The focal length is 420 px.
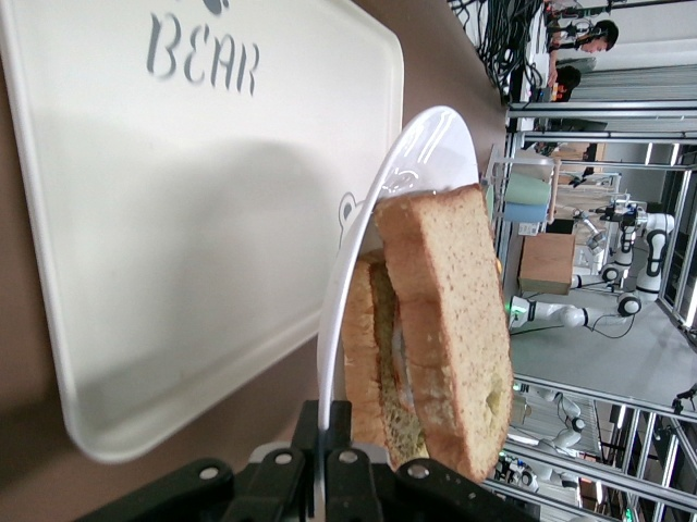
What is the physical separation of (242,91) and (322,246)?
0.486ft

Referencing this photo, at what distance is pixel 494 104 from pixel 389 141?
77.3 cm

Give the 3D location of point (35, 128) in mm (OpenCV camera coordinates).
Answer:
(-119, -52, 157)

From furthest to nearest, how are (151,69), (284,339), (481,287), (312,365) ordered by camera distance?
(312,365)
(284,339)
(481,287)
(151,69)

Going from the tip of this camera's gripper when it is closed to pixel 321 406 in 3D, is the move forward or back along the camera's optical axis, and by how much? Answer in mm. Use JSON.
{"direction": "back", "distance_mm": 26}

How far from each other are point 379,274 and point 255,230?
10.9 centimetres

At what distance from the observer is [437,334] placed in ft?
0.65

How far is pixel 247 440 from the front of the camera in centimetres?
30.2

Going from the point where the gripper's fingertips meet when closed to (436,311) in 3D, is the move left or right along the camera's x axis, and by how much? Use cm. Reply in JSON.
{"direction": "right", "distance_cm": 5.0}

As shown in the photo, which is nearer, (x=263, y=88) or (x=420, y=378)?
(x=420, y=378)

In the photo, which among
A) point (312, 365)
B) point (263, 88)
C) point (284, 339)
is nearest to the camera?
point (263, 88)

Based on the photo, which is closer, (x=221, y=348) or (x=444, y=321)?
(x=444, y=321)

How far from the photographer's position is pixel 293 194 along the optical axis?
12.38 inches

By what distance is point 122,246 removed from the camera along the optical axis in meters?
0.20

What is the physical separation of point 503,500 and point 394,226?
0.12m

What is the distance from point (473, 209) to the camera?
0.821 feet

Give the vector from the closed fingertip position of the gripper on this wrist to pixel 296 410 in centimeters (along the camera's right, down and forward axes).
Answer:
(-3.7, 6.2, 19.7)

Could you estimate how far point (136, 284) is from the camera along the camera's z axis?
0.673 ft

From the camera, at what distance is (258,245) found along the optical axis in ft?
0.94

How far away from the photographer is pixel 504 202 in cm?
111.3

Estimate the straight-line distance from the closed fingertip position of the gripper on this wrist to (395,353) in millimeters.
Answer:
61

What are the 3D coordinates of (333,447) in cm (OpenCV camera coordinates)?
(-0.5, 5.5, 12.7)

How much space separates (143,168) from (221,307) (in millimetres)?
95

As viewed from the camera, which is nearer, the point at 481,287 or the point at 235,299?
the point at 481,287

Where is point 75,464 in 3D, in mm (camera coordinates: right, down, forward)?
(-125, 90, 189)

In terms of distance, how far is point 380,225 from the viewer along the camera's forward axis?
0.20 m

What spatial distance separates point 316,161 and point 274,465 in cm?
26.2
